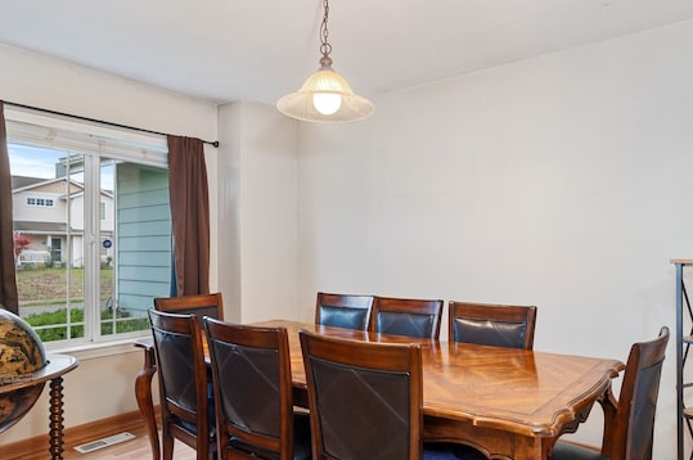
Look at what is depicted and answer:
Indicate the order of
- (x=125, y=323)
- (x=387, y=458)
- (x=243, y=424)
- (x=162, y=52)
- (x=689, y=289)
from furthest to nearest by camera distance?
(x=125, y=323), (x=162, y=52), (x=689, y=289), (x=243, y=424), (x=387, y=458)

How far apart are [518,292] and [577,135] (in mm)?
1089

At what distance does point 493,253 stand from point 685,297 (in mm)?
1167

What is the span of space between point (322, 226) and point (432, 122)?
1.39 metres

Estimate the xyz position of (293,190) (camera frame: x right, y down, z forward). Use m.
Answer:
(-0.50, -0.37, 4.54)

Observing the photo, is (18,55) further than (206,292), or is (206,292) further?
(206,292)

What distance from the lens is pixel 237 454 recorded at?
1.94 meters

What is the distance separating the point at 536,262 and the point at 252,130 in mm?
2596

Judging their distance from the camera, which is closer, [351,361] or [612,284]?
[351,361]

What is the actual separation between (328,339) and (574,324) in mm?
2087

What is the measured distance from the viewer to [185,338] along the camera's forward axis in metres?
2.11

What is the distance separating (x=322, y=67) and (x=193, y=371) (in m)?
1.51

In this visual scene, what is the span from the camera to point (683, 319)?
2.52 m

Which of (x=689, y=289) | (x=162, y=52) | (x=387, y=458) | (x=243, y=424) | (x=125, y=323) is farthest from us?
(x=125, y=323)

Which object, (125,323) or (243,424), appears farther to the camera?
(125,323)

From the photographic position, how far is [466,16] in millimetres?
2585

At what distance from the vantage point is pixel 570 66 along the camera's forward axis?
9.87 feet

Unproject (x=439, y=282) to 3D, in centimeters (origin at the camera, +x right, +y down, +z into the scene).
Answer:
(71, 40, 358)

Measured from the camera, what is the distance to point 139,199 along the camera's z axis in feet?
12.7

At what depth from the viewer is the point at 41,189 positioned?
10.8ft

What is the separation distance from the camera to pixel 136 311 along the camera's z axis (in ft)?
12.5

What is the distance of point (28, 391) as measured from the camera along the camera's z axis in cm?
217

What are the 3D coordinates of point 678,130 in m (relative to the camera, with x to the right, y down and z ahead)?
(1.87, -0.56, 2.61)
